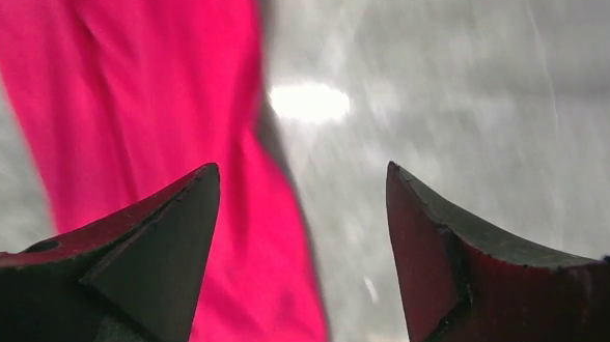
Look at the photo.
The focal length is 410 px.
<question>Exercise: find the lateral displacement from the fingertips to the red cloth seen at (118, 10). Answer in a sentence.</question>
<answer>Centering the tool tip on the red cloth calls for a sideways translation of 11.6 cm left.</answer>
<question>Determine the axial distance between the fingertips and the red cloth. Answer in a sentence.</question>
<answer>In the pointing direction, the distance still to close between the jaws and the red cloth is 13.0 cm.</answer>
